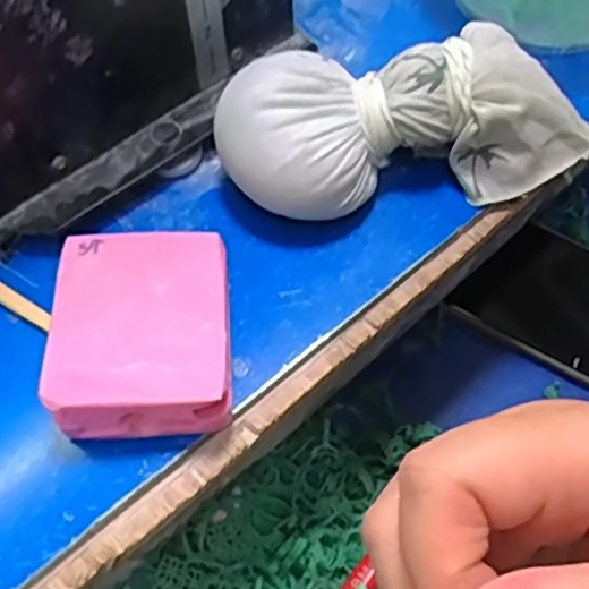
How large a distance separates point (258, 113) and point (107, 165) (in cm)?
7.0

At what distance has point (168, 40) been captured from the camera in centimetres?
28.4

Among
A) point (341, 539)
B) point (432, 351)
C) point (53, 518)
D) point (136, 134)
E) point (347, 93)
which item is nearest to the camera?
point (53, 518)

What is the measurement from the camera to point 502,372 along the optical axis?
409 millimetres

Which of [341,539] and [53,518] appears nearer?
[53,518]

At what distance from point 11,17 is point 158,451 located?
14.3 centimetres

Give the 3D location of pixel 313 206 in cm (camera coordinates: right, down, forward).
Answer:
(0.7, -3.2, 27.6)

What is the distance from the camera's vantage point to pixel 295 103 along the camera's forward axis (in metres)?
0.27

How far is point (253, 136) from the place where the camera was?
265 millimetres

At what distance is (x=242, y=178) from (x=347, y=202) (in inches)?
1.56

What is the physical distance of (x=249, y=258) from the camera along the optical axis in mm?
291

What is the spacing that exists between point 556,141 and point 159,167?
158 millimetres

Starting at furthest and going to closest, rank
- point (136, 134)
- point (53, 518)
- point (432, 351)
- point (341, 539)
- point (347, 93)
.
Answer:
point (432, 351) > point (341, 539) > point (136, 134) > point (347, 93) > point (53, 518)

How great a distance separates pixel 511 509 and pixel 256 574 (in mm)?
238

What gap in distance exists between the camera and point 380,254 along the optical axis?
0.29 meters

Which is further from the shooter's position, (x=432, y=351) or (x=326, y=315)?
(x=432, y=351)

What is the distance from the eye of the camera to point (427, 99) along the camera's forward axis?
0.27 metres

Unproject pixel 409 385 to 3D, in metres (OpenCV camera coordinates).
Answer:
(0.062, 0.049, 0.398)

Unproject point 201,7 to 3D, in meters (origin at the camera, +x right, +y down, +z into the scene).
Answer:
(-0.034, -0.106, 0.281)

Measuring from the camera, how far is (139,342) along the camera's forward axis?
0.816 feet

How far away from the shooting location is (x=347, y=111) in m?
0.27

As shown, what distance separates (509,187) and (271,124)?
10.0cm
